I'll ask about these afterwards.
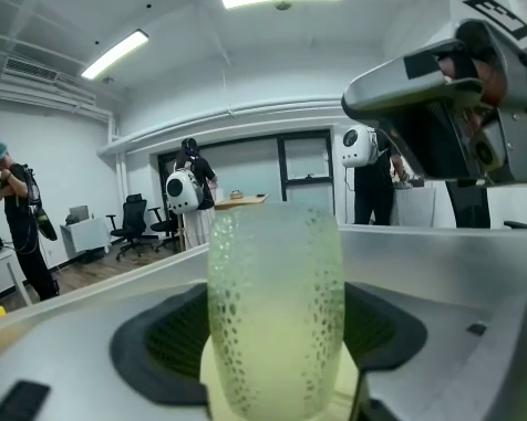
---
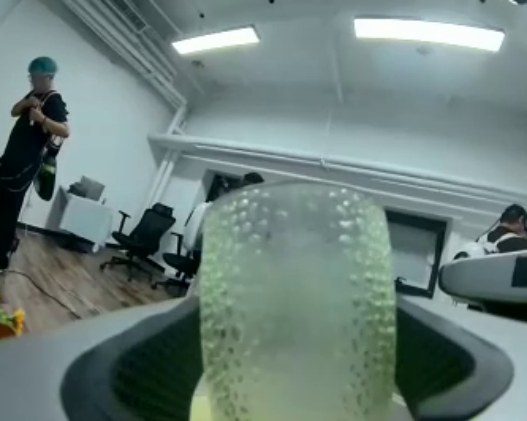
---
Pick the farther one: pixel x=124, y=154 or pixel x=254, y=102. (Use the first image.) pixel x=124, y=154
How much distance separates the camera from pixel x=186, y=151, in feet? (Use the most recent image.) Roughly 11.7 ft.
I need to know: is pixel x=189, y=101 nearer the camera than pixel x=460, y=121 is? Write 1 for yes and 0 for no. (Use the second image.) 0
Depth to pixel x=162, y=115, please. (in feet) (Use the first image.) Roughly 7.9 ft from the viewpoint.
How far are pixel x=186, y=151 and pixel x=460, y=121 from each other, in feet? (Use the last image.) It's about 12.4 ft.
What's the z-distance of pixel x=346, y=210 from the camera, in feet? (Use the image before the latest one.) 8.7 ft from the camera.
